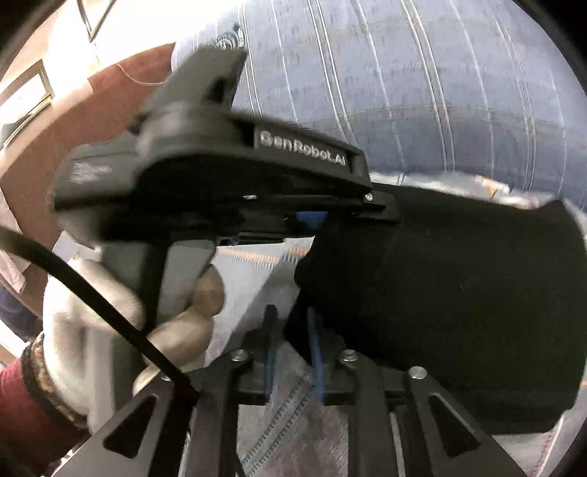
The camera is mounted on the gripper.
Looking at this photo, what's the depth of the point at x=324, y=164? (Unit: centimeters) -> 7.1 centimeters
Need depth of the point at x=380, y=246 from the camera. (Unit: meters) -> 0.128 meters
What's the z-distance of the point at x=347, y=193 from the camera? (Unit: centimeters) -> 8.9 centimeters
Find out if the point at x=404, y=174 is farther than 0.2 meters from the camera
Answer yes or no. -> yes
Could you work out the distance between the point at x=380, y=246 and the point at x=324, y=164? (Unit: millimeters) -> 76 millimeters
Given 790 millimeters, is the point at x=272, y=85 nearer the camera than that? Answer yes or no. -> yes
